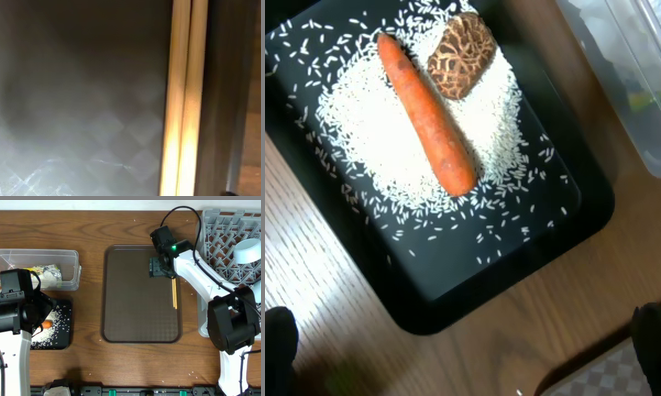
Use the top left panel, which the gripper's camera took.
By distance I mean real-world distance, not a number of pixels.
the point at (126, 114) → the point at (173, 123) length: 21 millimetres
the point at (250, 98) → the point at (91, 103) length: 71 millimetres
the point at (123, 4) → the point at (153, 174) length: 77 millimetres
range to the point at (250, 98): 155 millimetres
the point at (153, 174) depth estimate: 153 millimetres
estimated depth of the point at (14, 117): 139 millimetres
